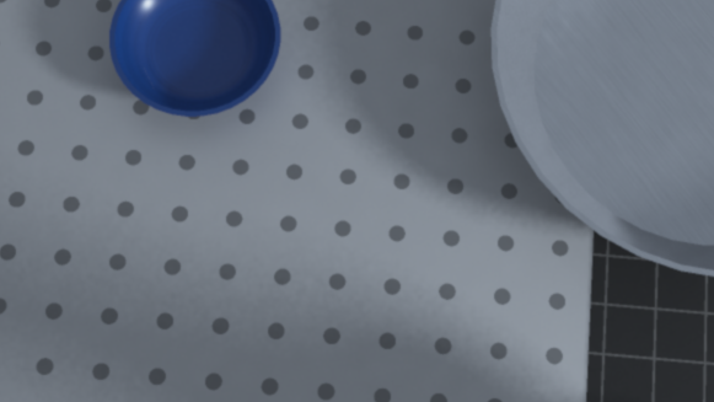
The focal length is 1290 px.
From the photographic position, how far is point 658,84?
2.261 ft

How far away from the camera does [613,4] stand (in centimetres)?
70.3

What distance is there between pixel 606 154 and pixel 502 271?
8.4 cm

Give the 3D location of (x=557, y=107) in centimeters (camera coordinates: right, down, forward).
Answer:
(10.7, -5.0, 68.6)

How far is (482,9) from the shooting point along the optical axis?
0.707 metres

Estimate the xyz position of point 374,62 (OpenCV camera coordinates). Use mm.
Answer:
(9, -75, 699)

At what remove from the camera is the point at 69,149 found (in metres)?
0.686

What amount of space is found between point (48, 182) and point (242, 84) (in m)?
0.114

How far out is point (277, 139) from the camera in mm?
687

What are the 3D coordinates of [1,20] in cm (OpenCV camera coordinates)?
(-19.3, -9.8, 70.7)

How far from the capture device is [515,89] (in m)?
0.662

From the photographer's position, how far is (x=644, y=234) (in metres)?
0.658

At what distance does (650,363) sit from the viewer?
0.651 m

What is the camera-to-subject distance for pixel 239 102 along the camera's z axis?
0.671 meters
